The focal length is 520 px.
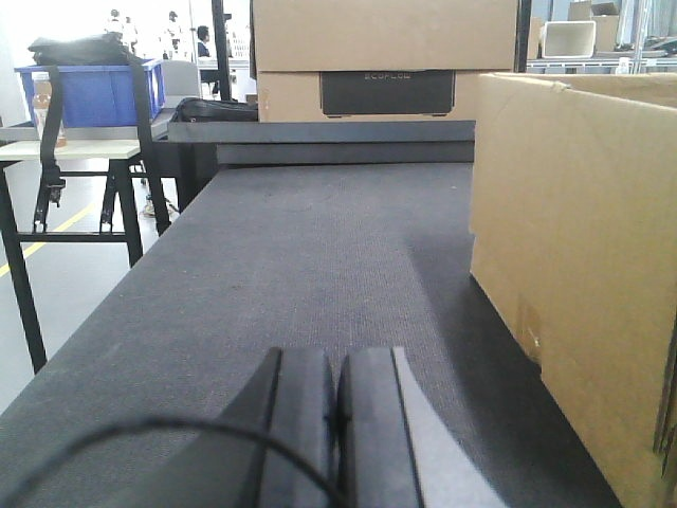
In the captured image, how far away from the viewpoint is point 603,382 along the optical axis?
28.0cm

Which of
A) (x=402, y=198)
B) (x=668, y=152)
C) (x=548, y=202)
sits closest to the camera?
(x=668, y=152)

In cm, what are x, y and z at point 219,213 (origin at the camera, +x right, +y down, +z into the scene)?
(-15.6, -2.8, 76.9)

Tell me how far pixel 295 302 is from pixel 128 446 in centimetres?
20.6

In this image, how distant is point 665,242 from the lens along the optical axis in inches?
8.57

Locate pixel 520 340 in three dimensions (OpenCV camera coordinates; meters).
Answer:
(0.152, 0.084, 0.407)

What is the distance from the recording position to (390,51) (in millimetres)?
957

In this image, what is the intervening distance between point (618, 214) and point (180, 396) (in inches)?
11.67

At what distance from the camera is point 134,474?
0.987ft

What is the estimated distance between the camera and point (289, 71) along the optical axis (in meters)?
0.962

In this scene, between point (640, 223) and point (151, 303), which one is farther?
point (151, 303)

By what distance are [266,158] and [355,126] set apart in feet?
0.609

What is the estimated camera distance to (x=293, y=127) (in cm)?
98.7

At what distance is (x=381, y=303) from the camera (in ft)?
1.599

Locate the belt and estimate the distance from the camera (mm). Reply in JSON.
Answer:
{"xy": [308, 255], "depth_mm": 600}

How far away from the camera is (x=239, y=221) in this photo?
72.8cm

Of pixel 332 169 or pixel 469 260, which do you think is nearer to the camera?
pixel 469 260

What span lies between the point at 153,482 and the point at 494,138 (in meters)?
0.415
